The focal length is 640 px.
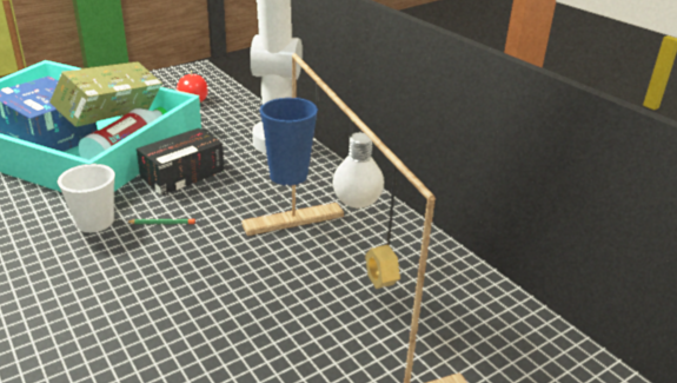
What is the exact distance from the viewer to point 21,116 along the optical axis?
44.03 inches

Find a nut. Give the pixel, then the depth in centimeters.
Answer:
(382, 266), 66.3 centimeters

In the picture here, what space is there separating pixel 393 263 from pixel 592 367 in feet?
1.011

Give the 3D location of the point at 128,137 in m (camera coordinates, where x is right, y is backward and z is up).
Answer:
(-0.358, -1.083, 0.093)

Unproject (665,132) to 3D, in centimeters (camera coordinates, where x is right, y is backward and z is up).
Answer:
(46.3, -92.2, 8.4)

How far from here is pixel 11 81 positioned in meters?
1.291

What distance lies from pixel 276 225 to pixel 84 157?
1.279 feet

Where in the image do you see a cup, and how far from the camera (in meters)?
(90, 203), 0.940 meters

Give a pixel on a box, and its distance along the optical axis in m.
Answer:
(35, 116), 1.108 m

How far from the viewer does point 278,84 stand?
3.754ft

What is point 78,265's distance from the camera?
0.907 meters

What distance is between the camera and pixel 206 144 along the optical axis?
1.105 m

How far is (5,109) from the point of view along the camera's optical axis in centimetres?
115.3

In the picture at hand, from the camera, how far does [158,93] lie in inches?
49.92

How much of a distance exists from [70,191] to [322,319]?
1.361ft

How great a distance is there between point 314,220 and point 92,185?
0.355 m

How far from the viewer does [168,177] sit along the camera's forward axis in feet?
3.490
